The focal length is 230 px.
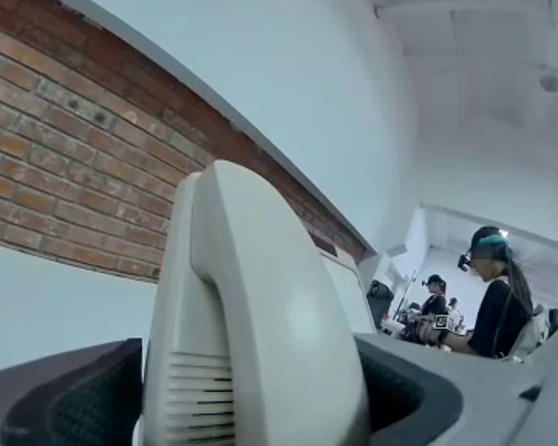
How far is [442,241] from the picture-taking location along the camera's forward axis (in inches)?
189.60

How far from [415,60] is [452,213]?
1.61 metres

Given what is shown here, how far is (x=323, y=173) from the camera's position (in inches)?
47.85

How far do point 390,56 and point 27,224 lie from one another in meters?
2.33

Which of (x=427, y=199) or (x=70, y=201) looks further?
(x=427, y=199)

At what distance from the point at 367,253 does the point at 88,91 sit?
2694mm

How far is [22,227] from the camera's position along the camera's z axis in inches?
16.75

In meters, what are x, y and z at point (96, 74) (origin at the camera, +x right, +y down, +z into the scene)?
(-0.510, -0.444, 0.484)

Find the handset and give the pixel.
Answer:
(252, 357)

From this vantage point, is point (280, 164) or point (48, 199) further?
point (280, 164)

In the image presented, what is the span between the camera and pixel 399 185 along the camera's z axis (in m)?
2.32

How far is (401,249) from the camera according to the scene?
2.53 metres

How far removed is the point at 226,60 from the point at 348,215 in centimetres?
122.9

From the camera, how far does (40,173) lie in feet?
1.45

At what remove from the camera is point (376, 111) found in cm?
152.2

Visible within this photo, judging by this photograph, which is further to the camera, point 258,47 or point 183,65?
point 258,47

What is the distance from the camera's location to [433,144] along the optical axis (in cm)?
245.3

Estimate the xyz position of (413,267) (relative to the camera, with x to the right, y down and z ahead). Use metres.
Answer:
(2.791, 0.903, 4.583)
